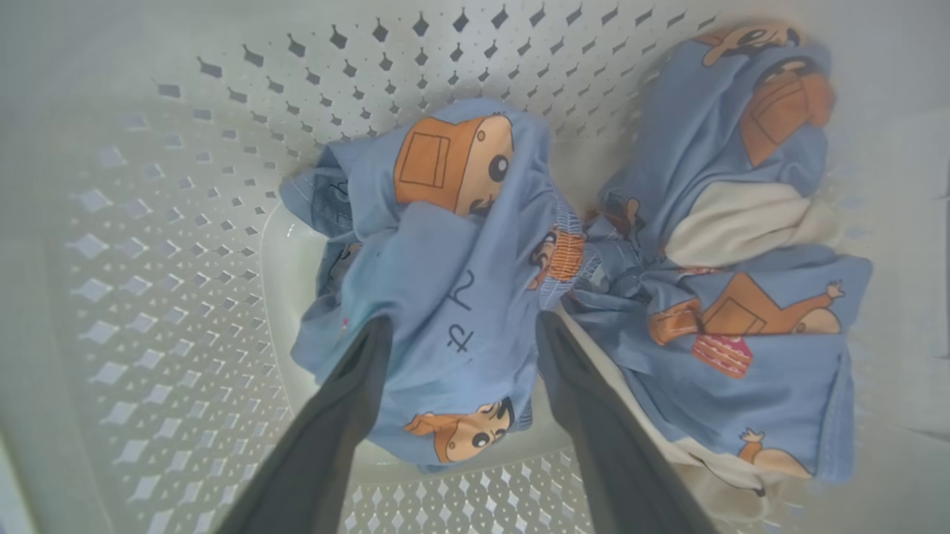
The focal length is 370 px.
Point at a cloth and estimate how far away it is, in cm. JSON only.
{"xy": [440, 210], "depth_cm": 11.6}
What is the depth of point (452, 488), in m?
0.192
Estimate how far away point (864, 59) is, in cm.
10.9
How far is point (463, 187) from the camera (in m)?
0.122
